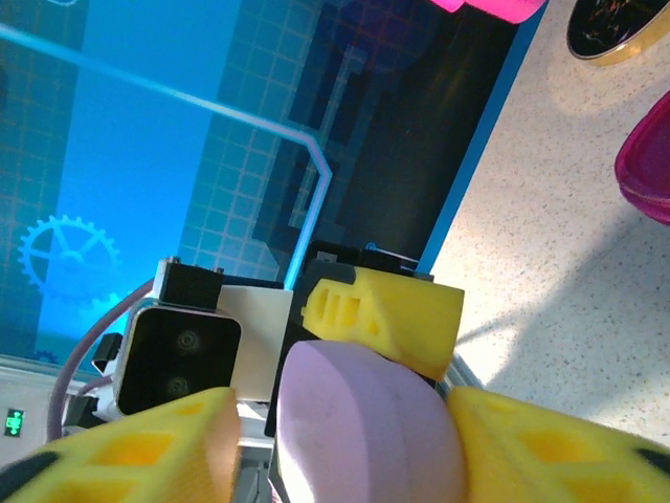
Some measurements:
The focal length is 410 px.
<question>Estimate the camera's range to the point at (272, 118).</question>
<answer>Roughly 25.3 inches</answer>
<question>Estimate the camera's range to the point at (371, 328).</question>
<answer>Roughly 4.3 inches</answer>
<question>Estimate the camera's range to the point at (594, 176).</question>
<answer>Roughly 16.1 inches</answer>
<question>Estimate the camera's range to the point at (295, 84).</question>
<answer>Roughly 24.8 inches</answer>
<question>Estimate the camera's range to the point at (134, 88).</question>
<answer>Roughly 23.5 inches</answer>
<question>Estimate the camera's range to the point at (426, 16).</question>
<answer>Roughly 24.7 inches</answer>
